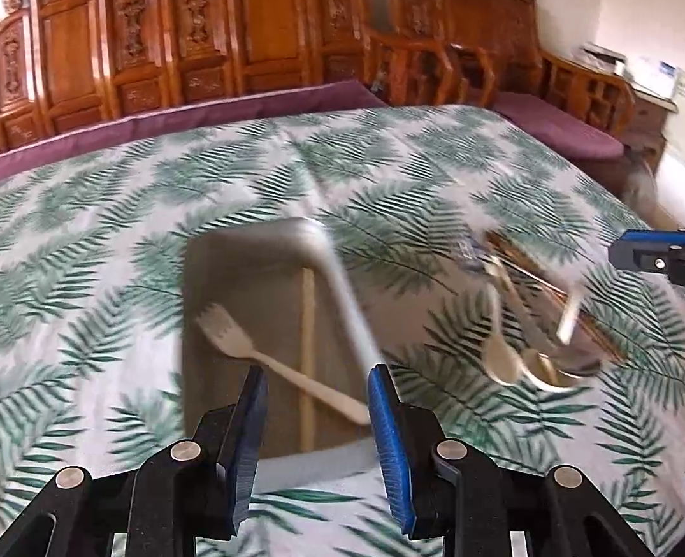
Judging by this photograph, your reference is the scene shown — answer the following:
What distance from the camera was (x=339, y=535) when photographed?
195 millimetres

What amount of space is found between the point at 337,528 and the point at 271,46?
133.7 centimetres

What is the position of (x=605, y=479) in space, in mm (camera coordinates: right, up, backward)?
(196, -146, -212)

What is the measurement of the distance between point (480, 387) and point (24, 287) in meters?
0.465

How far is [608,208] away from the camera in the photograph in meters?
0.506

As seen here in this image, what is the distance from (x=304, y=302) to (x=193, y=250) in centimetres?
10.4

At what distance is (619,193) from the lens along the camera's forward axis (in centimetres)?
119.5

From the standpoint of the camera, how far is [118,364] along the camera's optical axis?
0.900ft

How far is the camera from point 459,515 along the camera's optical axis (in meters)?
0.061

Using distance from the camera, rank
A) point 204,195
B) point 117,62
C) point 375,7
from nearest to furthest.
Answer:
point 204,195 → point 117,62 → point 375,7

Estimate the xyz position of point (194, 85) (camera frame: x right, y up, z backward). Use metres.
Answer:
(-0.483, 0.646, -1.124)

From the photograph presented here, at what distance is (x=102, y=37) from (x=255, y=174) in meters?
1.029

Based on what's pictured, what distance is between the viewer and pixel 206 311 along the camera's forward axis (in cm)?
29.3

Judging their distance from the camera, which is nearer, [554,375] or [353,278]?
[554,375]

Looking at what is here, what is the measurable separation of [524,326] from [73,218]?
1.790 feet

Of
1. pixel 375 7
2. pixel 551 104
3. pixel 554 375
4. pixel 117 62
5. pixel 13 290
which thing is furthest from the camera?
pixel 551 104

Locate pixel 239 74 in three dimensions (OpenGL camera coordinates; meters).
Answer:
(-0.336, 0.683, -1.150)

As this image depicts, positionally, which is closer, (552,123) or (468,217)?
(468,217)

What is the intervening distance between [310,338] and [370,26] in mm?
1287

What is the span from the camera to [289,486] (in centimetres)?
21.4

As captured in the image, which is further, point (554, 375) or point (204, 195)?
point (204, 195)

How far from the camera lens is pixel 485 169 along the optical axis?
0.555 meters

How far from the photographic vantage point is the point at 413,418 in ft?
0.313
